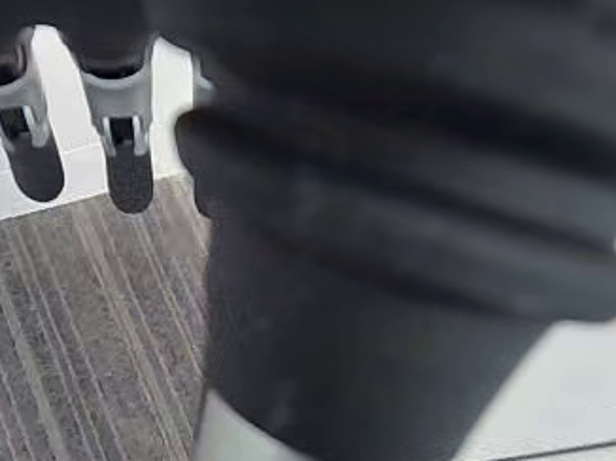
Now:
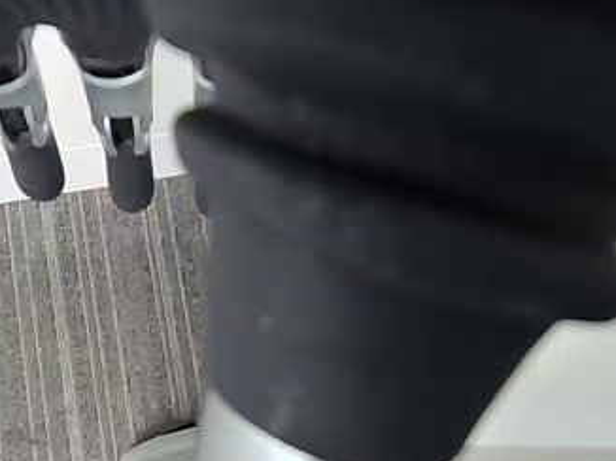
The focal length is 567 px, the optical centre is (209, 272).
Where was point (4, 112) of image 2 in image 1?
on the gripper
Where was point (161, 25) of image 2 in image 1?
on the gripper
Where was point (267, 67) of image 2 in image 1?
on the gripper
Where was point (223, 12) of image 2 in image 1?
on the gripper
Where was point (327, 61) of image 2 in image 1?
on the gripper
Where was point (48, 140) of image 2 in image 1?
on the gripper
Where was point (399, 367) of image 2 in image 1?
on the gripper
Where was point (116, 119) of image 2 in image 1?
on the gripper
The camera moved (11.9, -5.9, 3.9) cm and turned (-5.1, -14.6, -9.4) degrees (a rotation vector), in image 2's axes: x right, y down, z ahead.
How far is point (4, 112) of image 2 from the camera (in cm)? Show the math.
Match in image 1: it moves with the camera, so can't triangulate
Estimated depth ≈ 15.6 cm
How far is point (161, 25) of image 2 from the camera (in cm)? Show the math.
Match in image 1: it moves with the camera, so can't triangulate
Estimated depth ≈ 6.9 cm
